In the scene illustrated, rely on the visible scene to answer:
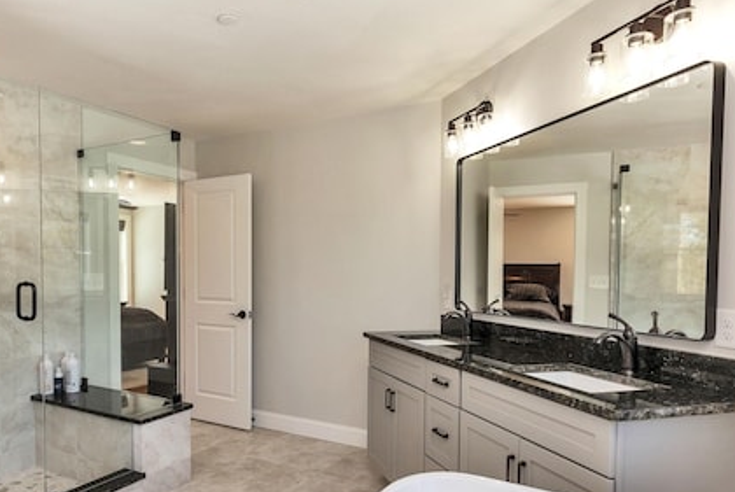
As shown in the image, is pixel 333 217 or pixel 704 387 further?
pixel 333 217

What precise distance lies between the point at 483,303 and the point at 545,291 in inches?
19.2

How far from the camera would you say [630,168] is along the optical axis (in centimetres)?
219

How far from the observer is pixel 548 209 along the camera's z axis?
2677 millimetres

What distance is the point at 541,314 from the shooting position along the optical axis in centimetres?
266

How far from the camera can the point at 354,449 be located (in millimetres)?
3610

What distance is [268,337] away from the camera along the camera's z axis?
4.11 m

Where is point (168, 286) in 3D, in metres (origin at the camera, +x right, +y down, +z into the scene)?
(-1.49, 0.30, 3.75)

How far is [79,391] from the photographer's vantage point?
3.05m

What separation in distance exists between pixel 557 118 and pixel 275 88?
5.28ft

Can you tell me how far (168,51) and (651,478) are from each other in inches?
107

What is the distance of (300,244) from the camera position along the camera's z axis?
401cm

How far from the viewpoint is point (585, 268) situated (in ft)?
7.86

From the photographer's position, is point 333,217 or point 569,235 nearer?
point 569,235

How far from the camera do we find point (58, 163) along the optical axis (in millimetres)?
3146

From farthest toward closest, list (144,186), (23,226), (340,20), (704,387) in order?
(144,186), (23,226), (340,20), (704,387)

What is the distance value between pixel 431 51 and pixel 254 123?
164 cm

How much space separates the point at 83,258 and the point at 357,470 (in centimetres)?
225

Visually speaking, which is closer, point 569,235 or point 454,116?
point 569,235

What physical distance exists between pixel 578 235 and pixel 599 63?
0.70 m

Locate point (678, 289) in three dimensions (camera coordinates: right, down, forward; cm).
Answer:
(108, 16, 195)

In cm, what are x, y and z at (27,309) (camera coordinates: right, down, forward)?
(-207, 38, 294)

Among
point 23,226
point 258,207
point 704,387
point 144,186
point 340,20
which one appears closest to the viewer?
point 704,387
